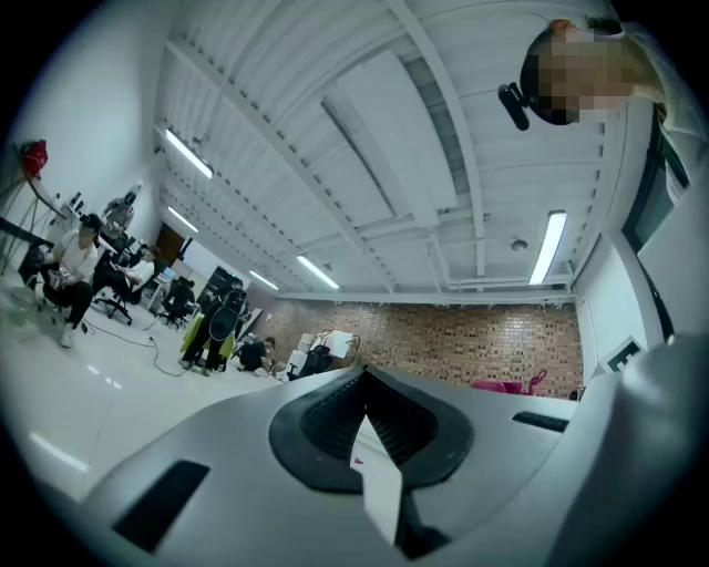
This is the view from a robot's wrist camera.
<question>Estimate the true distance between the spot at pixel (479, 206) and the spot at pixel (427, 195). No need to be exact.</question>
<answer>~2 feet</answer>
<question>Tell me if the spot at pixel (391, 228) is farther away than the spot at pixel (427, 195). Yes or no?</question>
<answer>yes</answer>
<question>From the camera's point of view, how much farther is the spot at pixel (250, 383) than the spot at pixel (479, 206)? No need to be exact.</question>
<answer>~3 feet</answer>
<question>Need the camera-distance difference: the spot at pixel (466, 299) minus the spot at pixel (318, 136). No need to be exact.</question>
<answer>~4 feet</answer>
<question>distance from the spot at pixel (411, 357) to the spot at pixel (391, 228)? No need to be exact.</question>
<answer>~7 feet</answer>
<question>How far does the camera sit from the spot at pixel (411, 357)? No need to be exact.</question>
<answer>~9 feet</answer>
